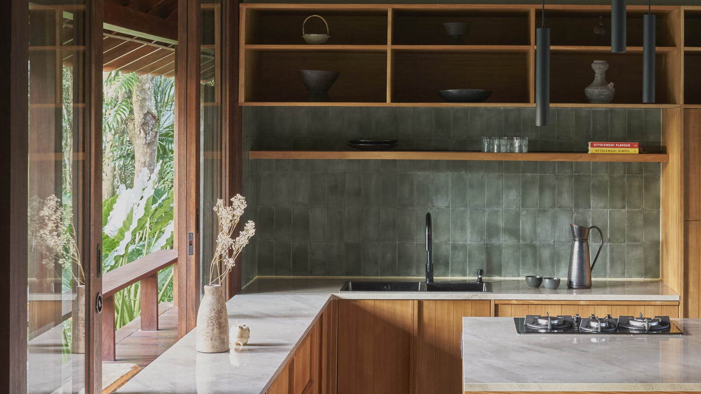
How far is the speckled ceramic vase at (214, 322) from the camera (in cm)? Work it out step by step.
Edge pixels: (212, 284), (212, 353)
True size ~ 27.2 cm
Size in the image = 353 - 284 = 69 px
Focal length ~ 1100 px
Depth = focal length * true size / size in the image = 1100 * 27.2 / 69 = 433.6 cm
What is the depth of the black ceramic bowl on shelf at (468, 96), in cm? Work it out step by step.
Edge pixels: (438, 94), (490, 94)
True size ~ 28.3 cm
Size in the image = 490 - 438 = 52 px
Depth = focal length * true size / size in the image = 1100 * 28.3 / 52 = 598.7 cm
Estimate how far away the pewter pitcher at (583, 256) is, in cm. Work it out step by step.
Edge pixels: (587, 226), (583, 289)
True size ~ 34.3 cm
Size in the image = sqrt((587 - 583)**2 + (289 - 226)**2) = 63 px
Depth = focal length * true size / size in the image = 1100 * 34.3 / 63 = 598.9 cm
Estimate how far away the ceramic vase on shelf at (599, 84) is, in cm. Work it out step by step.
Edge pixels: (599, 60), (599, 103)
True size ~ 23.5 cm
Size in the image = 103 - 60 = 43 px
Depth = focal length * true size / size in the image = 1100 * 23.5 / 43 = 601.2 cm
